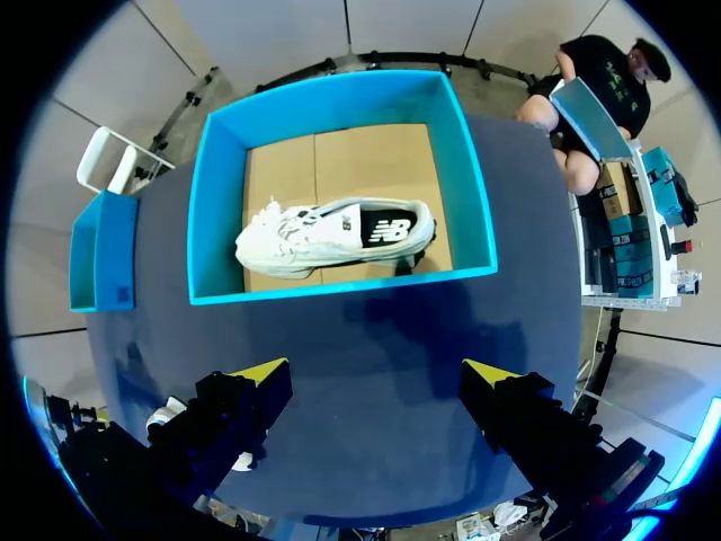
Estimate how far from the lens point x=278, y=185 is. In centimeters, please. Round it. about 37 cm
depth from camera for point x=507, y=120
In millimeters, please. about 386 mm
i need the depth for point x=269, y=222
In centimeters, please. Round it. about 29 cm
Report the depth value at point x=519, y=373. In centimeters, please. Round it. about 37 cm
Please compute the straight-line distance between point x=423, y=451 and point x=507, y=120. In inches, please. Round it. about 28 in
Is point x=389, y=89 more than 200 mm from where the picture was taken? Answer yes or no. yes
